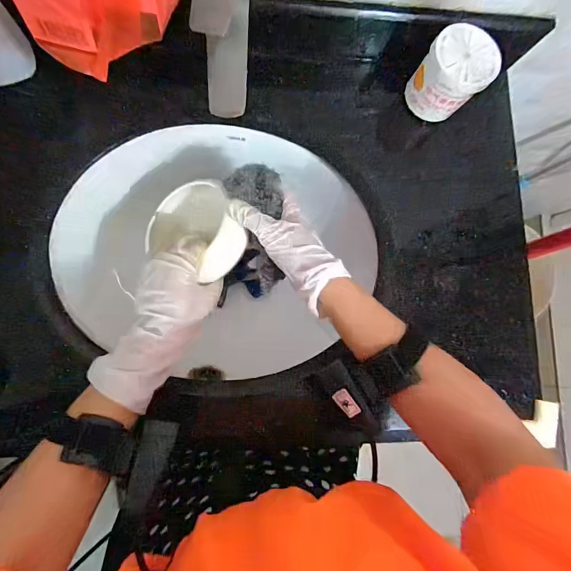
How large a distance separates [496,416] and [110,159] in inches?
19.06

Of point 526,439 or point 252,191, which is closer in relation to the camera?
point 526,439

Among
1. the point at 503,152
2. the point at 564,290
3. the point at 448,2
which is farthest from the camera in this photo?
the point at 564,290

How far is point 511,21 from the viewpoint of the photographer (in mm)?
439

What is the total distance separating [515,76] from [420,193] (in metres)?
0.30

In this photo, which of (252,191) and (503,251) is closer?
(252,191)

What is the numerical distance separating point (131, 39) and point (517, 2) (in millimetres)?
455

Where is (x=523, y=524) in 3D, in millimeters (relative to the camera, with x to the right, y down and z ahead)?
(139, 140, 223)

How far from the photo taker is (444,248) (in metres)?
0.47

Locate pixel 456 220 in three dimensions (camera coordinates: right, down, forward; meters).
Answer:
(0.222, -0.086, 0.474)

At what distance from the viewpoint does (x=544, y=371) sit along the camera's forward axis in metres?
1.30

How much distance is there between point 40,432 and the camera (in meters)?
0.35

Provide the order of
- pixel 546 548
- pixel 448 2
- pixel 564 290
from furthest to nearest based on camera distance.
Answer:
1. pixel 564 290
2. pixel 448 2
3. pixel 546 548

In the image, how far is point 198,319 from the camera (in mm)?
348

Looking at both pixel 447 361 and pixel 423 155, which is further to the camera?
pixel 423 155

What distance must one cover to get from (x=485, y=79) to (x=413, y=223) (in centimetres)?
17.5

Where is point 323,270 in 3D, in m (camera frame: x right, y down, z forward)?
(0.034, -0.015, 0.333)

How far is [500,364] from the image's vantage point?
0.46 metres

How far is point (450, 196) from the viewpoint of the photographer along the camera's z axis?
1.567 ft

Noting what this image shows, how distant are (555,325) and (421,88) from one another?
1.23 m

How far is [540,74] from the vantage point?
579 millimetres

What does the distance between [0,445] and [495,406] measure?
44.6 centimetres

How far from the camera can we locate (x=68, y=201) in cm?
40.5
